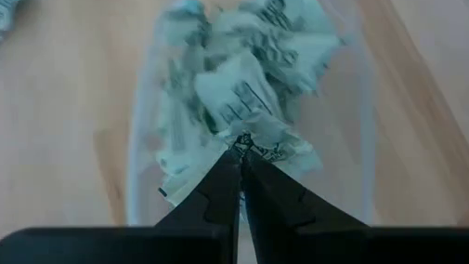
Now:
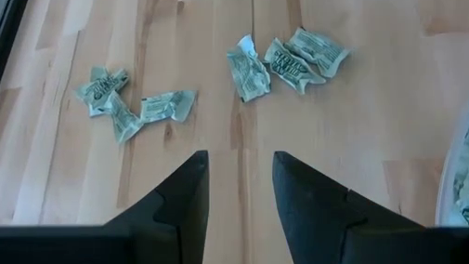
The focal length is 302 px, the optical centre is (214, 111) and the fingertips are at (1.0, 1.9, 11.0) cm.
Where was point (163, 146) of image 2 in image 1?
out of view
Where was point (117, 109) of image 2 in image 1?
out of view
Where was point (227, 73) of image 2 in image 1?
out of view
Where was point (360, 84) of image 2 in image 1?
[46, 36]
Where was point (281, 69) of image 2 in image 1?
out of view
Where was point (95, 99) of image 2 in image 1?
out of view
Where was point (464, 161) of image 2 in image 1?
[164, 112]
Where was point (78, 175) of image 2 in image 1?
out of view
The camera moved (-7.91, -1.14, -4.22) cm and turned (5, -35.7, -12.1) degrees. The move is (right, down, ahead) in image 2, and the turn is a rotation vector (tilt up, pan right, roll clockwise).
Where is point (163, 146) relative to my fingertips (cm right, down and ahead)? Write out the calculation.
Same point in image 1: out of view, so can't triangulate
Estimated depth ≈ 27.4 cm
Right of the camera = (x - centre x) × depth / focal length = (163 - 214) × 27.4 / 302 = -4.6 cm
Down from the camera = (y - centre y) × depth / focal length = (146 - 111) × 27.4 / 302 = 3.2 cm
From the fingertips = (right, down, depth) - fingertips = (-4.6, 3.2, 27.4) - (1.0, 1.9, 11.0) = (-5.6, 1.3, 16.4) cm
Between the fingers? no
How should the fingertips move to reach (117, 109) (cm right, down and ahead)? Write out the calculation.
Same point in image 1: out of view, so can't triangulate
Estimated depth ≈ 29.6 cm
Right of the camera = (x - centre x) × depth / focal length = (117 - 214) × 29.6 / 302 = -9.5 cm
Down from the camera = (y - centre y) × depth / focal length = (109 - 111) × 29.6 / 302 = -0.2 cm
From the fingertips = (right, down, depth) - fingertips = (-9.5, -0.2, 29.6) - (1.0, 1.9, 11.0) = (-10.5, -2.1, 18.6) cm
Between the fingers? no
